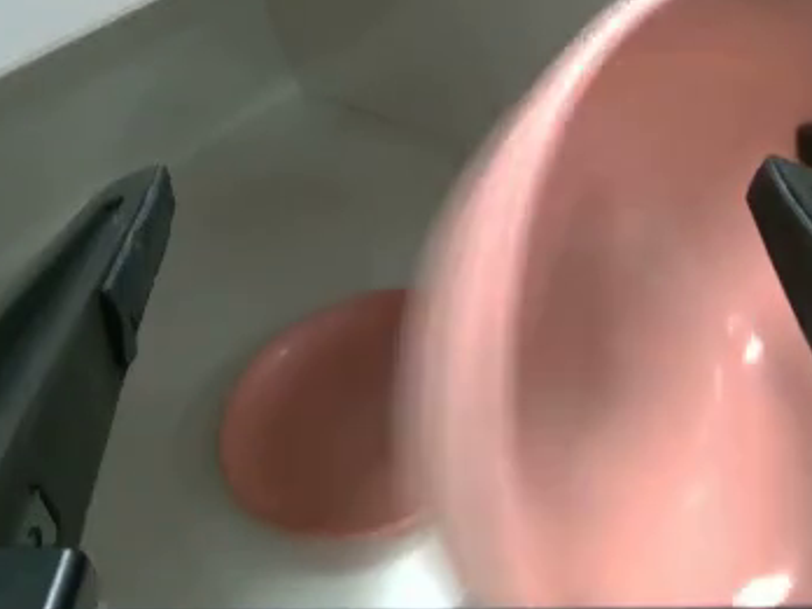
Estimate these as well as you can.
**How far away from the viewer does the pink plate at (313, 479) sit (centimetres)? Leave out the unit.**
40.8

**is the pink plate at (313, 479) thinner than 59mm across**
No.

